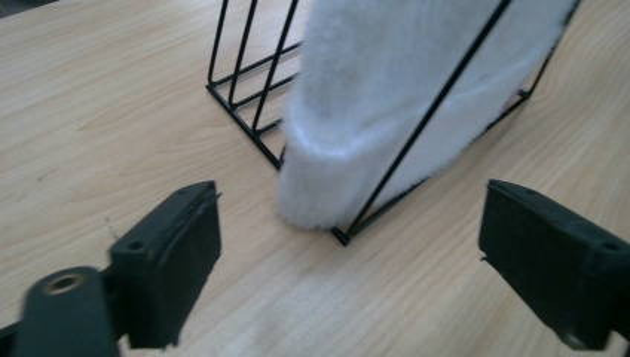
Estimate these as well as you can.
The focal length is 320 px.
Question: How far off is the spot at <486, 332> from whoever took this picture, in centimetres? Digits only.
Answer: 15.8

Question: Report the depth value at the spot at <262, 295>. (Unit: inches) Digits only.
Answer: 6.6

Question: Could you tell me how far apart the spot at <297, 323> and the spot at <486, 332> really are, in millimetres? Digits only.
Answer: 93

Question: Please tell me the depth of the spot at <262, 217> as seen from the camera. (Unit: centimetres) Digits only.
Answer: 19.0

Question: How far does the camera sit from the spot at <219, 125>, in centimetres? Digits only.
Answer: 22.8

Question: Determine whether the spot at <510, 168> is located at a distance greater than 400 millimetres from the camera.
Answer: no

